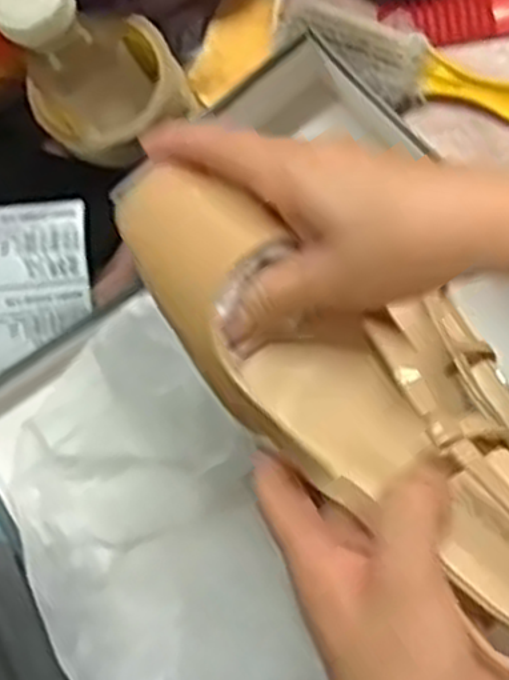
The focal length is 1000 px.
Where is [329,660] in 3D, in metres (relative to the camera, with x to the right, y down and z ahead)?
(0.027, 0.107, 0.359)

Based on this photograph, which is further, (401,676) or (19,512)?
(19,512)

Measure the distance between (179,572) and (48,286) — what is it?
0.618 feet

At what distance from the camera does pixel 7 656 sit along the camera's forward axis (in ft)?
1.803

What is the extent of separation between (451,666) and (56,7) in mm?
357

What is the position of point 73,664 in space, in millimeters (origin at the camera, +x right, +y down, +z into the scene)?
(-94, 170, 584)

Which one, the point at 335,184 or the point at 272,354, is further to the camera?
the point at 272,354

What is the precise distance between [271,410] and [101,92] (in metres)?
0.269

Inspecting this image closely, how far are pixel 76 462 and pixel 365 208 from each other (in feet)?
1.040

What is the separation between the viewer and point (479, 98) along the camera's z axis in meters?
0.632

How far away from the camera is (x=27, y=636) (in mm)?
574

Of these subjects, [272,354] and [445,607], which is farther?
[272,354]

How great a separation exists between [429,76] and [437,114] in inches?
1.01

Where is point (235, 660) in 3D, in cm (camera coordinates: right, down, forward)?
(-0.8, 17.3, 58.8)

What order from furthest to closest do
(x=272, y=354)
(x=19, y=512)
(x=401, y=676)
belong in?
(x=19, y=512)
(x=272, y=354)
(x=401, y=676)

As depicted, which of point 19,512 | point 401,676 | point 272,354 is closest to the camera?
point 401,676

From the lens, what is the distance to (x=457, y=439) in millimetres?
364

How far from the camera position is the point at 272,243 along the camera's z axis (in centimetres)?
39.9

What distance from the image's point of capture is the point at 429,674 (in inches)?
13.37

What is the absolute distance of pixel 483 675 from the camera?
359 mm

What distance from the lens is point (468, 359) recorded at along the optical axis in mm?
566

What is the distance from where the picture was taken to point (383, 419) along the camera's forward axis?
403 millimetres

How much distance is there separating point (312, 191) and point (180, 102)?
0.254 m
